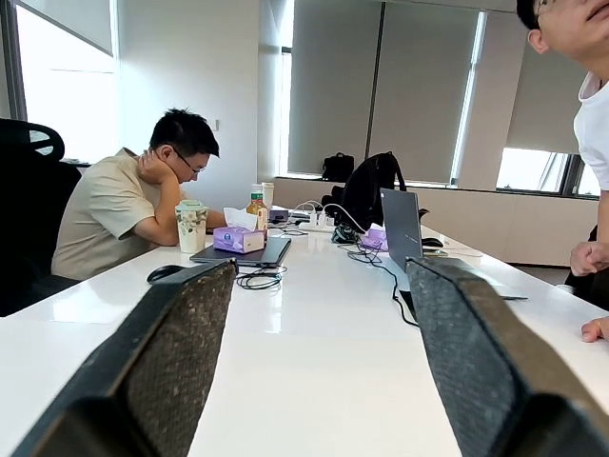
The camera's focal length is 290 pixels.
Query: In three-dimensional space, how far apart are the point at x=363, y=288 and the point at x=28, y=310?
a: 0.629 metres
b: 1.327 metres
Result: a
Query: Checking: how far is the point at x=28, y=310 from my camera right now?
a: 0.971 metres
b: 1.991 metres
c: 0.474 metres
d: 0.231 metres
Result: c
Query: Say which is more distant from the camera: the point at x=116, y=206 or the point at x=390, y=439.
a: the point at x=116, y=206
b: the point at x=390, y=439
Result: a
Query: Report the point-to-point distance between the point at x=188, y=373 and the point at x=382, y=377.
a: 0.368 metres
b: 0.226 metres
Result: a
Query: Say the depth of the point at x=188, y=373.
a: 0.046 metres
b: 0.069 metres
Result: b
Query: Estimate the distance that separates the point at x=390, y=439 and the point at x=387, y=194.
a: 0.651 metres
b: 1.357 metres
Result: a
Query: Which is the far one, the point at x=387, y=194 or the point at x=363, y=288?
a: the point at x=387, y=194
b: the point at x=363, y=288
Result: a
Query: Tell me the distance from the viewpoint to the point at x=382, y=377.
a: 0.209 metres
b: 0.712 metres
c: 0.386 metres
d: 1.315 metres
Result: c
